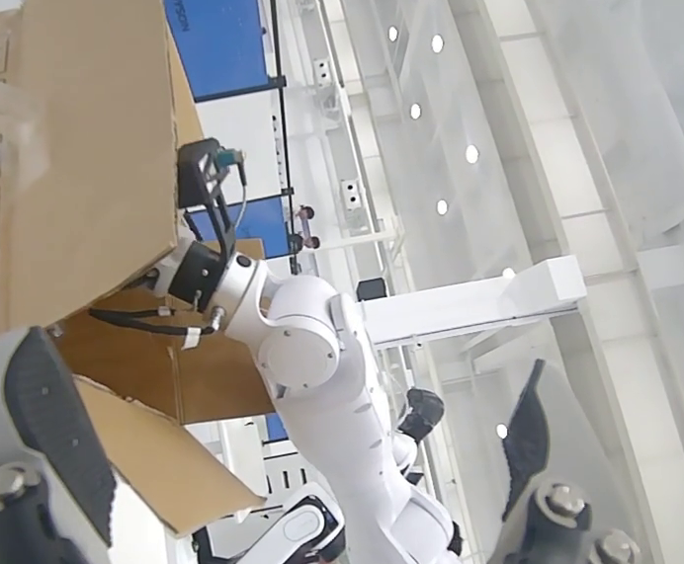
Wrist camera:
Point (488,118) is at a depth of 582 cm.
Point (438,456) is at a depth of 642 cm.
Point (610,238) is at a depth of 487 cm.
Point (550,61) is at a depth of 529 cm.
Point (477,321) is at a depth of 545 cm.
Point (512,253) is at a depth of 566 cm.
